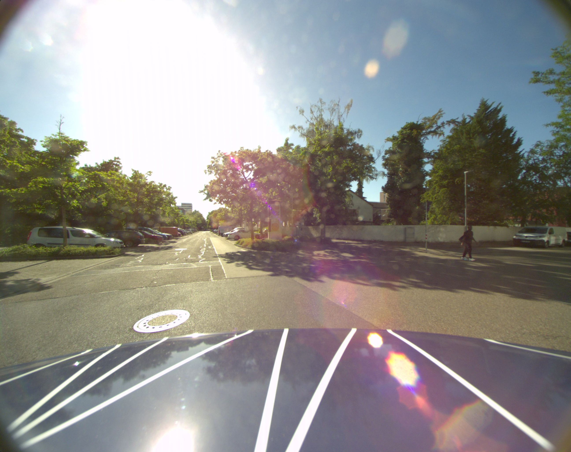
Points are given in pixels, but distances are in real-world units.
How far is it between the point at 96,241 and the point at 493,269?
66.7ft

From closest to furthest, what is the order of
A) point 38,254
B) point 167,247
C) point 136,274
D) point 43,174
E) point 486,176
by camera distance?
point 136,274
point 43,174
point 38,254
point 167,247
point 486,176

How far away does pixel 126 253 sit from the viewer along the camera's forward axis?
1341cm

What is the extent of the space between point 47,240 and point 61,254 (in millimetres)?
2428

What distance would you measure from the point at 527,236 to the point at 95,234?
33765 millimetres

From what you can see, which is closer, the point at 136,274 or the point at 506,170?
the point at 136,274

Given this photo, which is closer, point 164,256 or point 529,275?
point 529,275

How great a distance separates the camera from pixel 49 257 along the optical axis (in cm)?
987

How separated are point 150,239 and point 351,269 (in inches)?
874

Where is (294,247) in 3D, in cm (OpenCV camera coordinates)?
(54, 142, 1441)

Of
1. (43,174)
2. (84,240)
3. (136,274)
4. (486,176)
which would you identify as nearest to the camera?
(136,274)

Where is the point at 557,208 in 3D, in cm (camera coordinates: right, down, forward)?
(3005, -216, 2224)

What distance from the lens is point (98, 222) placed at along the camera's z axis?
30760 mm

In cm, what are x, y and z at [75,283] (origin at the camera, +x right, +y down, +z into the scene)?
(-663, 171, 629)

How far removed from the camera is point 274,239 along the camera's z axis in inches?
753

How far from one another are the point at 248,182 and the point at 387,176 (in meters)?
15.2

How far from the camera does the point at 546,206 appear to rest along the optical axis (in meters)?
23.0

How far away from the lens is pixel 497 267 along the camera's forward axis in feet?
28.6

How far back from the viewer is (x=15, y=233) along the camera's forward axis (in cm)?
1658

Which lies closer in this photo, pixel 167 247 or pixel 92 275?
pixel 92 275

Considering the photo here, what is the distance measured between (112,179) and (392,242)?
22144 millimetres

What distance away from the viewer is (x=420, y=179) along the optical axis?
1905cm

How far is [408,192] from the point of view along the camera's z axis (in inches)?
750
